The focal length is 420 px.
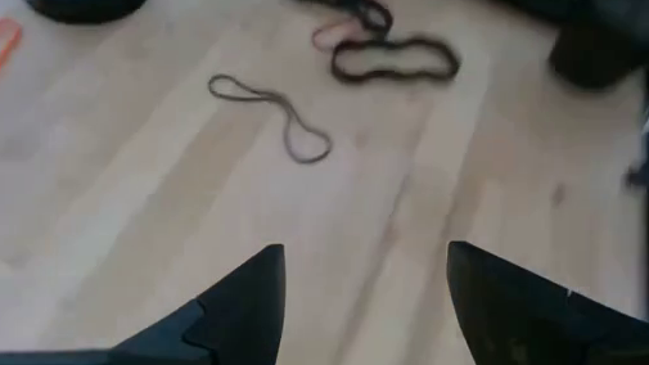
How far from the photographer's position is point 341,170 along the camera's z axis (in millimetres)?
382

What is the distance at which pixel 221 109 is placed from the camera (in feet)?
1.296

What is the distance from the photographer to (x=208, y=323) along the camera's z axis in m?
0.065

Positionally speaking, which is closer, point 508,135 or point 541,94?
point 508,135

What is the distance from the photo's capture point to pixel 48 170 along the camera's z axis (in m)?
0.340

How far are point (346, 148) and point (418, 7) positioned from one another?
244 millimetres

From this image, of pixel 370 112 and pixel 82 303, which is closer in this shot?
pixel 82 303

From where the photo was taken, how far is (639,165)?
44.2 centimetres

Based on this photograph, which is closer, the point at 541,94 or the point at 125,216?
the point at 125,216

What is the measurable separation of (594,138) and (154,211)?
0.454 metres

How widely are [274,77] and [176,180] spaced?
0.148m

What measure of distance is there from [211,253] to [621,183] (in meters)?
0.411

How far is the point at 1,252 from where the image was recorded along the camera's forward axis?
0.995 ft

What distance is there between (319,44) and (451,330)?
1.042 feet

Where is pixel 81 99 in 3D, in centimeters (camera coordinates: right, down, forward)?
(-22.2, -7.6, 37.8)

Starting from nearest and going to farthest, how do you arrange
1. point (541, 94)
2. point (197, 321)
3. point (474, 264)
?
point (197, 321) < point (474, 264) < point (541, 94)

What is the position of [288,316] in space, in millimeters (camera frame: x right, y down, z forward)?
(-27, 101, 311)

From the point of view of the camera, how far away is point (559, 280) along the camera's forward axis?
14.14 inches

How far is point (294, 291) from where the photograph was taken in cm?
32.2

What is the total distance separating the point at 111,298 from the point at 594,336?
12.36 inches

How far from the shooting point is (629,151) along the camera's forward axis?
1.476 feet

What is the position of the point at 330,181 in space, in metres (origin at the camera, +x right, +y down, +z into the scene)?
(0.006, 0.000, 0.374)

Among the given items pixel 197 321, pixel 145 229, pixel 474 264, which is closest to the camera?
pixel 197 321
